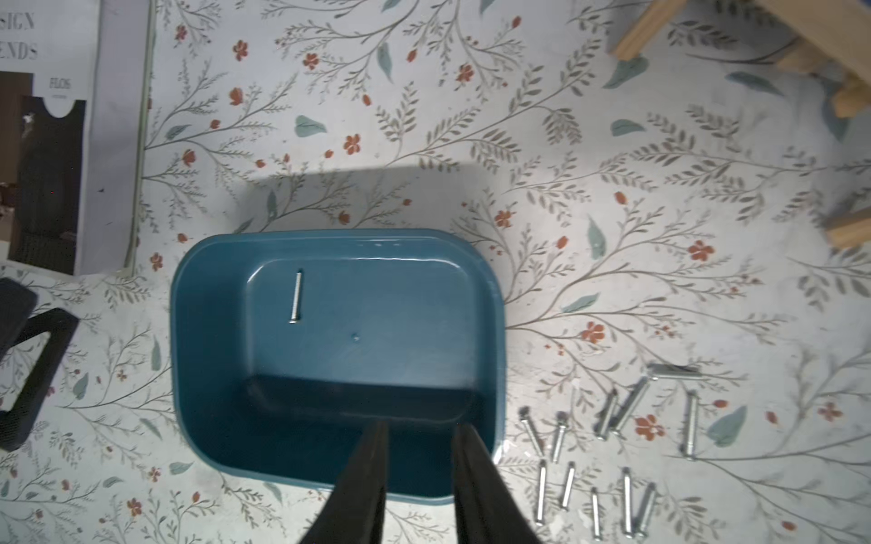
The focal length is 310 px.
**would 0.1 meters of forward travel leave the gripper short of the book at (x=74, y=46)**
yep

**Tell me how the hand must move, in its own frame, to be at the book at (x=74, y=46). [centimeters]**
left by 32.3 centimeters, then up by 13.2 centimeters, then forward by 26.9 centimeters

